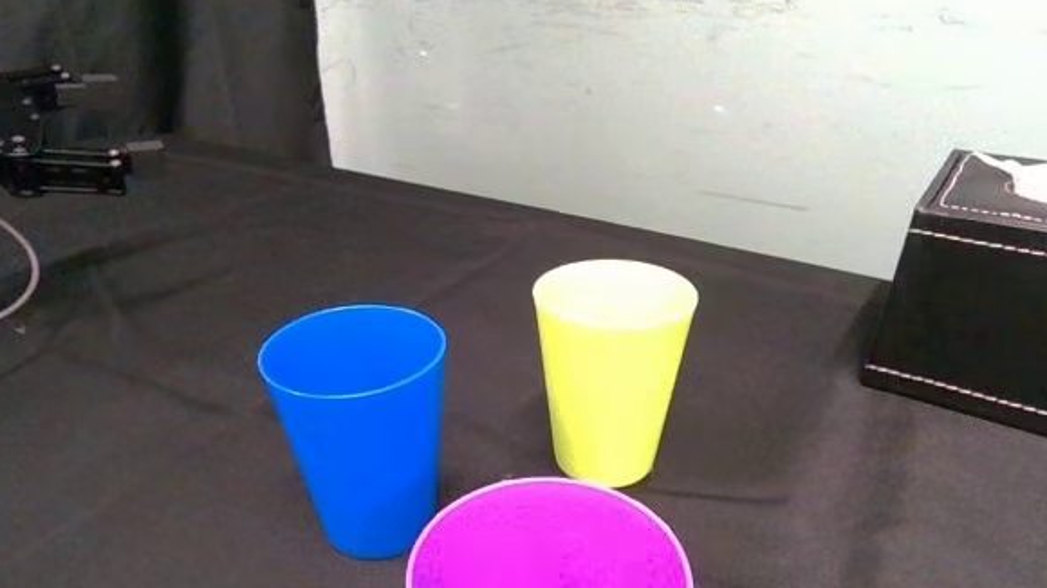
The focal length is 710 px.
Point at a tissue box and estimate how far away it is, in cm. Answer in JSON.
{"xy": [977, 336], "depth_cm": 32.8}
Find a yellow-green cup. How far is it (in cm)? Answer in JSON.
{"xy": [596, 430], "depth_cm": 28.3}
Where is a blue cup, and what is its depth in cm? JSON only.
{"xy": [354, 372], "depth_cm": 28.2}
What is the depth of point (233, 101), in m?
0.919
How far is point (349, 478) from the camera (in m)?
0.244
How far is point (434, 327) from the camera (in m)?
0.258
